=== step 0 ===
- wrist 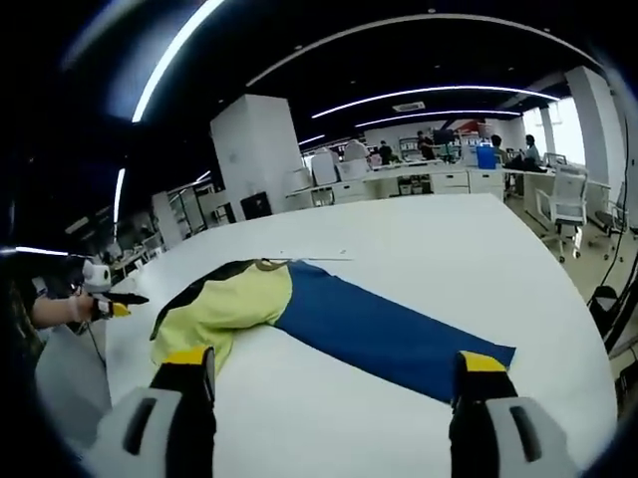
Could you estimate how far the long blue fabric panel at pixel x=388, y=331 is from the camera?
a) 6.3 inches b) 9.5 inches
b)

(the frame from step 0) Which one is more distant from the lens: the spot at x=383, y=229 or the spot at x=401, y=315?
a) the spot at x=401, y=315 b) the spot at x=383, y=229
b)

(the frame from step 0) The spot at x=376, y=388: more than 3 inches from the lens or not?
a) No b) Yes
b)

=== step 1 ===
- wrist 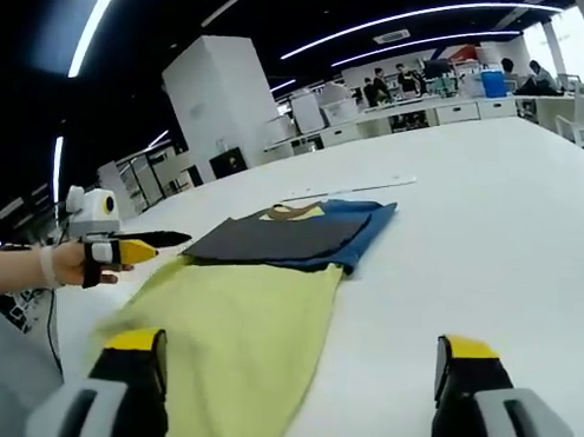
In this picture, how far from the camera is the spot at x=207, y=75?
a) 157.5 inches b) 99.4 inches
b)

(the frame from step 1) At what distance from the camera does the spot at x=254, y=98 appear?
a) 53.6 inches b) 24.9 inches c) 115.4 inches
c)

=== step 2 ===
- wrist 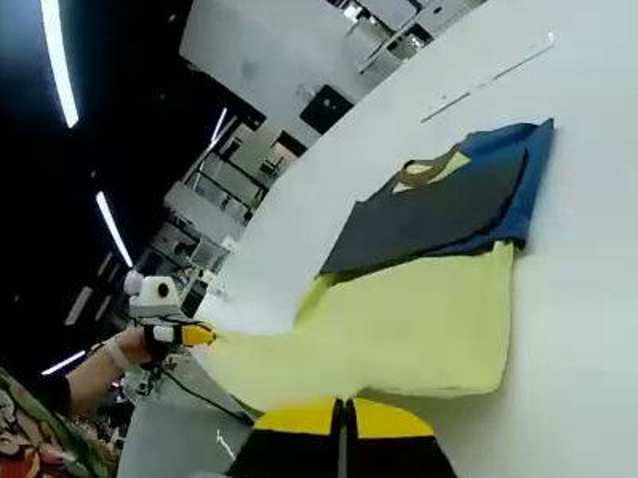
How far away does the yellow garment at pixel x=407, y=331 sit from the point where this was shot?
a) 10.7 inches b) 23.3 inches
a)

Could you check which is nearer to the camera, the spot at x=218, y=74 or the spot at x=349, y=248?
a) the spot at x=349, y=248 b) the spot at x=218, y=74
a)

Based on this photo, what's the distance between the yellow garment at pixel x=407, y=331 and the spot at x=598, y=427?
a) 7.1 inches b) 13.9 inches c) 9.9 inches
a)

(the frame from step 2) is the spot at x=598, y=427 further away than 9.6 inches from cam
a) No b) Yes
a)

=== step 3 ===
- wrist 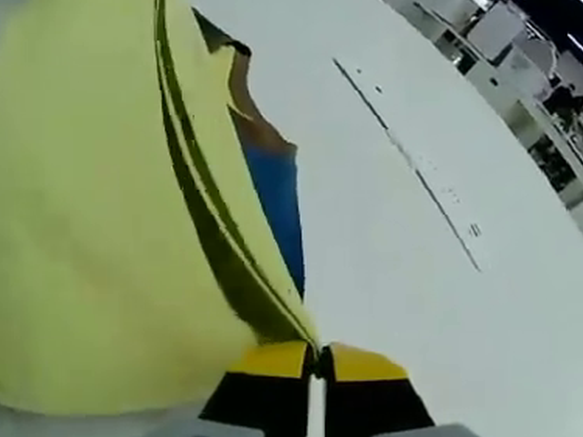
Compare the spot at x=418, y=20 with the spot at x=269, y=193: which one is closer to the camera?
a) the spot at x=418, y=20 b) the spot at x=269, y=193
b)

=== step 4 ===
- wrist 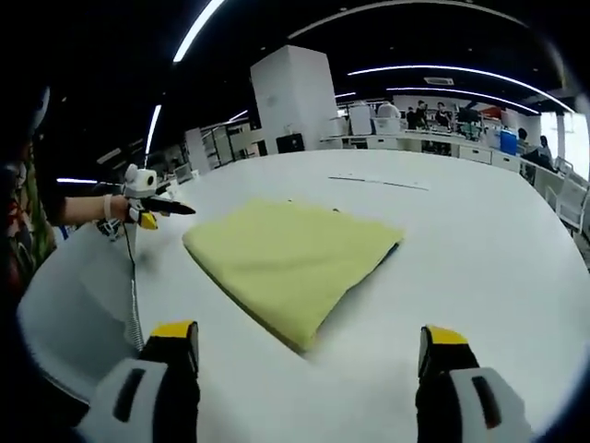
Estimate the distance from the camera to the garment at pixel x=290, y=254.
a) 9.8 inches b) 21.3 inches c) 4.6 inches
a)

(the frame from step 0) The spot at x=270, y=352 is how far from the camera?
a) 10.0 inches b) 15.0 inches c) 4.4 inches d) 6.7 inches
a)

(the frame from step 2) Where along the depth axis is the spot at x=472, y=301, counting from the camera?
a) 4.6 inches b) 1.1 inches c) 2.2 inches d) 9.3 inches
d)

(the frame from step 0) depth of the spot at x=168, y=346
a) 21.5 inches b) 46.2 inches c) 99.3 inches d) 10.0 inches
d)

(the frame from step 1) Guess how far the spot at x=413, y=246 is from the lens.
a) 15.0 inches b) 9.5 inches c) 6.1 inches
b)

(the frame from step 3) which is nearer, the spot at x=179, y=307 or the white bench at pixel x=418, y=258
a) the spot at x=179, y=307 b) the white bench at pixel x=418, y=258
a)

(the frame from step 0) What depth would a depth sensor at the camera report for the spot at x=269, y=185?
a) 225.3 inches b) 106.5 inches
b)

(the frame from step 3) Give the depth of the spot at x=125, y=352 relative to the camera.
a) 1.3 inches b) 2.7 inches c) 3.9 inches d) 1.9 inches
c)

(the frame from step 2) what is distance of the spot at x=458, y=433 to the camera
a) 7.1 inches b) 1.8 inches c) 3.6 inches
a)

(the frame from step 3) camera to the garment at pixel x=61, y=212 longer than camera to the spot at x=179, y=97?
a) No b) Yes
a)

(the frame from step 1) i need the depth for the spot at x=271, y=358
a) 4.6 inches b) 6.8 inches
b)

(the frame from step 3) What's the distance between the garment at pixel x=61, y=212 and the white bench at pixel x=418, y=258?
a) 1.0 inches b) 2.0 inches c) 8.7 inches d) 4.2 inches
c)

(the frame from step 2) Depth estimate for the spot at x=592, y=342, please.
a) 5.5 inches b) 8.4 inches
a)

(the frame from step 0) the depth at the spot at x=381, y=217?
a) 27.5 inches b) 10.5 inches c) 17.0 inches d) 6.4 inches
a)

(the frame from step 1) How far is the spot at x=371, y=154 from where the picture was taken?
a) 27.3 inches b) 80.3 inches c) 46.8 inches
a)

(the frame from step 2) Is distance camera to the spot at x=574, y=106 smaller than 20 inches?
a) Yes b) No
a)

